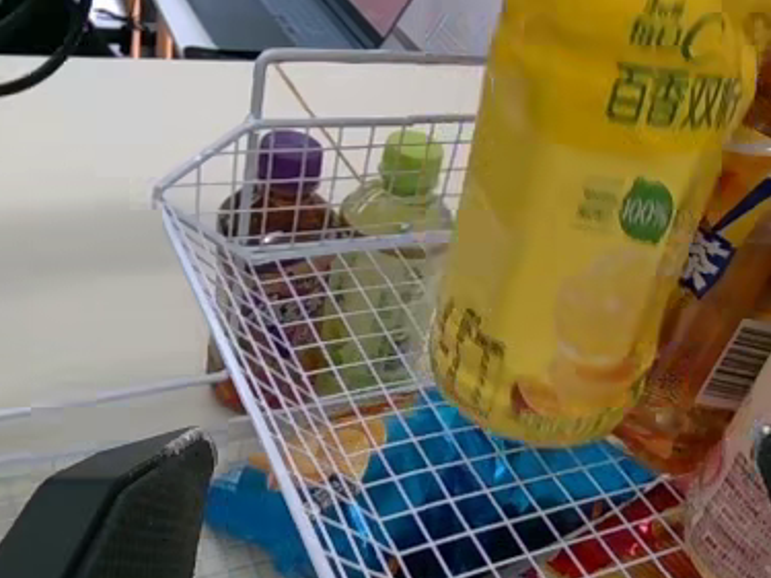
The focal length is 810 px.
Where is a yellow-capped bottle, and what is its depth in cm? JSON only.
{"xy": [638, 5], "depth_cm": 15.3}
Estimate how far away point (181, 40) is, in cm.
99.4
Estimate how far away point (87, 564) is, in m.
0.066
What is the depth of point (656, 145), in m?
0.168
